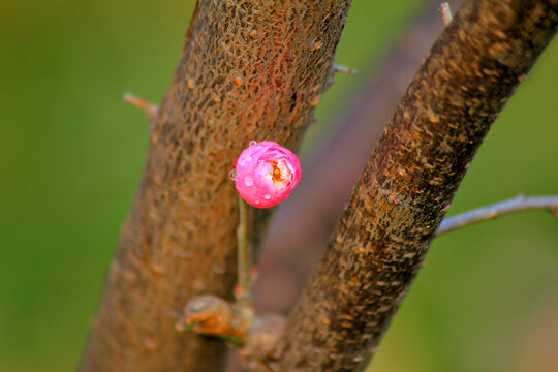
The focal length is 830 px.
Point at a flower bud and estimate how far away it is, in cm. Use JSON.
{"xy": [266, 174], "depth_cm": 14.0}
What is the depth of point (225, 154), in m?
0.154
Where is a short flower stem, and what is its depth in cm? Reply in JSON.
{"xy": [244, 256], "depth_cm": 16.6}
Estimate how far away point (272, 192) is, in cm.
14.2
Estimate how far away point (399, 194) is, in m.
0.136
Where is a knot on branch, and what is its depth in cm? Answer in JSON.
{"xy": [234, 327], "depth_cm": 17.5}
